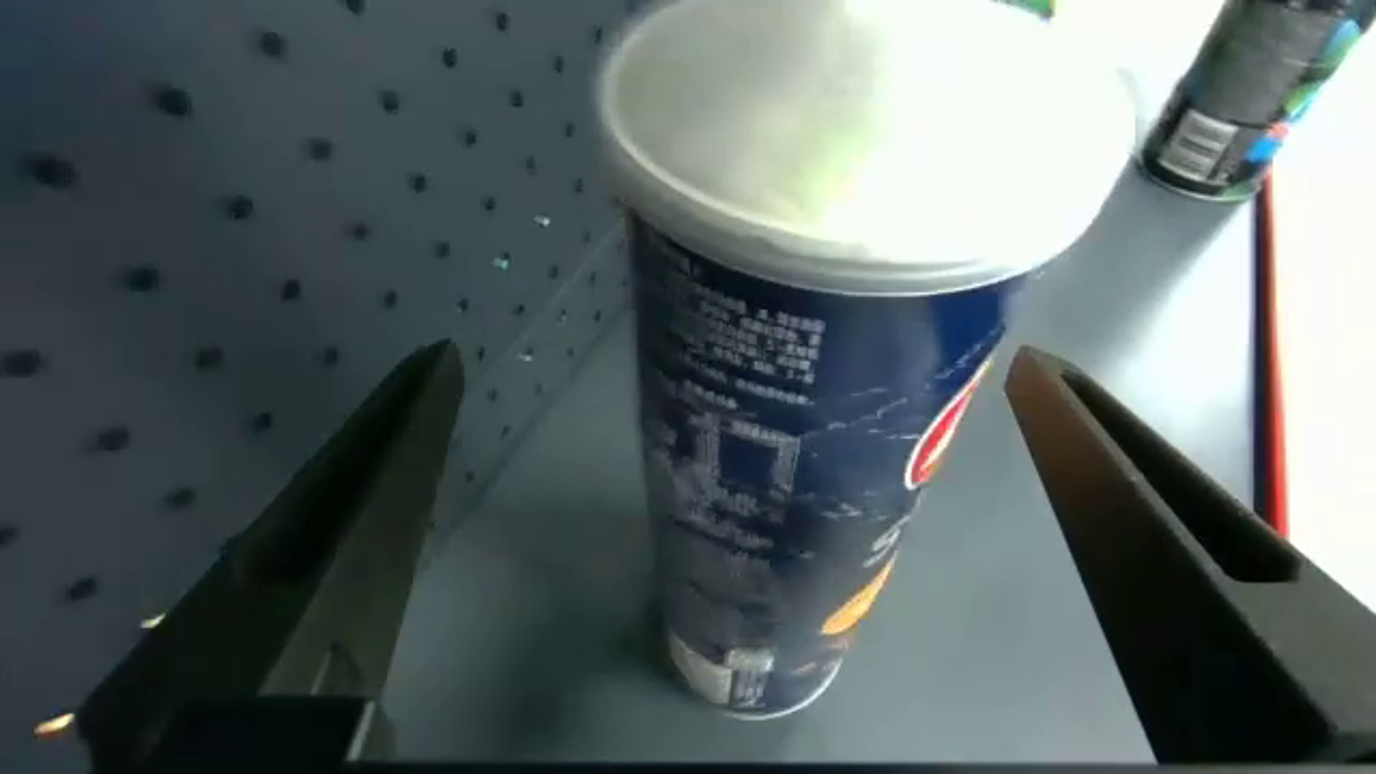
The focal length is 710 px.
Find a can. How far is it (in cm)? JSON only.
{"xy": [1278, 44], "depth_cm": 34.5}
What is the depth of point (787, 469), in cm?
11.4
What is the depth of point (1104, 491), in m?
0.10
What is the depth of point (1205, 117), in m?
0.38
